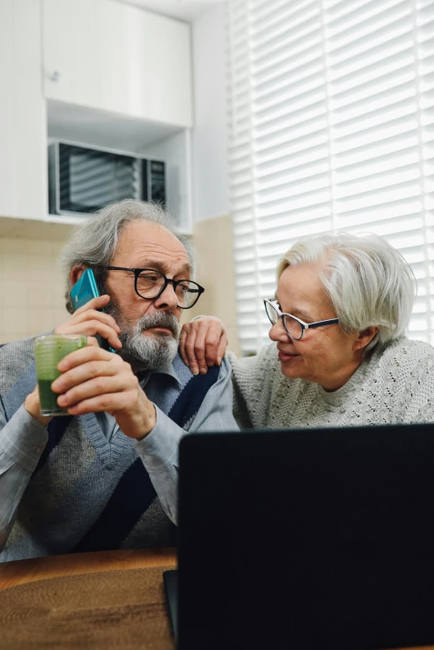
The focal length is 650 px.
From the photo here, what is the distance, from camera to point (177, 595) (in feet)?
2.21

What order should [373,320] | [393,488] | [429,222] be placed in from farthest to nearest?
1. [429,222]
2. [373,320]
3. [393,488]

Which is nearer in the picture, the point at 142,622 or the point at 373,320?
the point at 142,622

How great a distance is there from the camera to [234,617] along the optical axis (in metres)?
0.69

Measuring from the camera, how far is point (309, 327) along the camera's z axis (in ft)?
4.61

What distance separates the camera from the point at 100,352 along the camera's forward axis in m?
0.96

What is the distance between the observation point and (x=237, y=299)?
8.95 ft

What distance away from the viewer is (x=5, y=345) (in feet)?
4.43

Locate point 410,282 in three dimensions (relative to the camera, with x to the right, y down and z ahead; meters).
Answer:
(0.43, -0.10, 1.45)

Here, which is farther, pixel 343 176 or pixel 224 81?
pixel 224 81

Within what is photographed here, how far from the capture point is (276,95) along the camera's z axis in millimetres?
2556

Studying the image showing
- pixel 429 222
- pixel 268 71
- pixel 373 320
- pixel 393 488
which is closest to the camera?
pixel 393 488

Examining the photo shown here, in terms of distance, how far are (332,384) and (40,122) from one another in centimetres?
172

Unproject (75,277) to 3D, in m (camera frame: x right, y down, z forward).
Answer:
(-0.33, -0.11, 1.53)

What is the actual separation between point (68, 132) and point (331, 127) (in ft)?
4.33

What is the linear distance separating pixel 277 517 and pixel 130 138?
2.75m

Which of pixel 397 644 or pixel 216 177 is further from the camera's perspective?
pixel 216 177

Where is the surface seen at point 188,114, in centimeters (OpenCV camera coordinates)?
(-13, -99, 305)

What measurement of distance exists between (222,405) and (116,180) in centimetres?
166

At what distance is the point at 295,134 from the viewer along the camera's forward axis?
2.47 m

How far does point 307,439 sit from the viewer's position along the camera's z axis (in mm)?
685

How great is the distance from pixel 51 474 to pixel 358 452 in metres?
0.75

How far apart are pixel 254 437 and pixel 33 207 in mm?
2062
